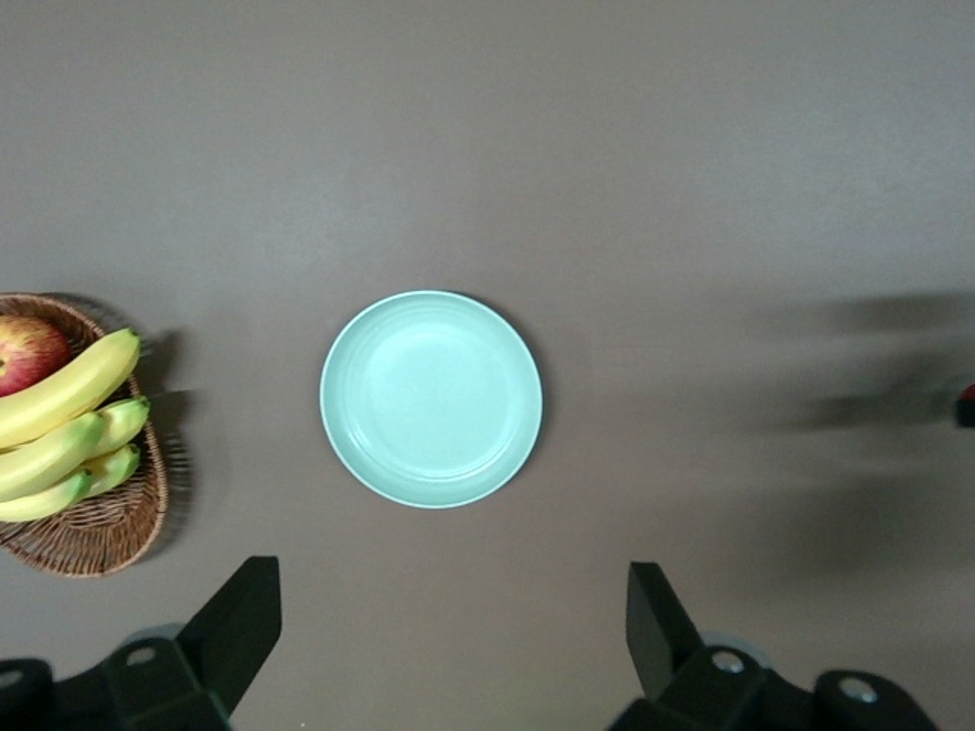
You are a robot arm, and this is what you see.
The breadth of the pale mint plate at pixel [431, 384] is about 20 cm.
